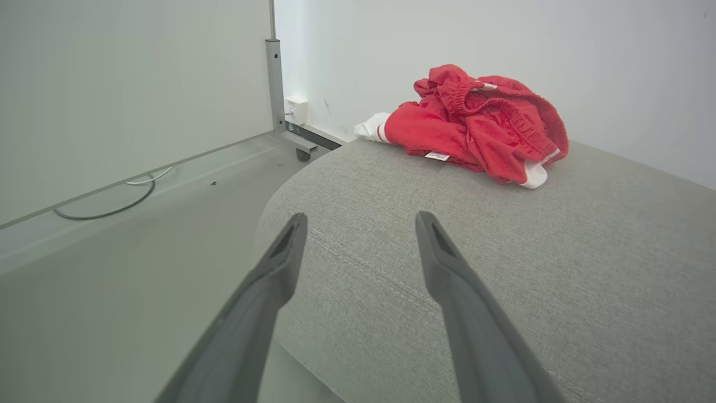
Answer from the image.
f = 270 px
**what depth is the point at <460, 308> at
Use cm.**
7.1 cm

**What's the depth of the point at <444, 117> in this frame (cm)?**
35.0 cm

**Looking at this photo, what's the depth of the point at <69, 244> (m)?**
0.576 m

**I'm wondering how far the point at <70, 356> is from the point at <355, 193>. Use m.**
0.538 m

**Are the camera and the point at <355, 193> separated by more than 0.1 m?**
Yes

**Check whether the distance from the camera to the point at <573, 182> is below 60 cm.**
Yes

